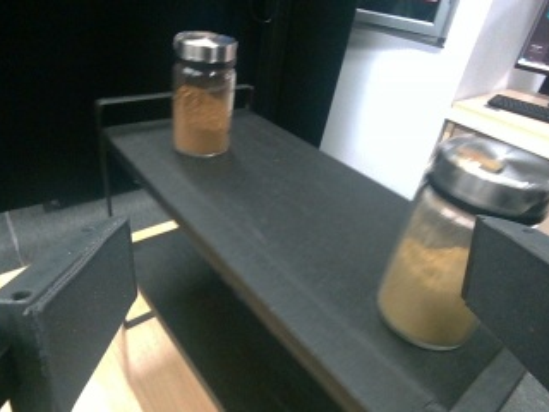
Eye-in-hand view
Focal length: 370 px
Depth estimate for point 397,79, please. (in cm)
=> I'd say 159.2 centimeters.
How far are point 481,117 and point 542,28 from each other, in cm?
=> The distance is about 41.3 centimeters.
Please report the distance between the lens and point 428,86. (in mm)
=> I'd estimate 1508 millimeters.
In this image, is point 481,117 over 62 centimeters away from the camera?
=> Yes
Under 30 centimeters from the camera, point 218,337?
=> No
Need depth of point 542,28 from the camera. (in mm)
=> Close to 1423 millimeters.
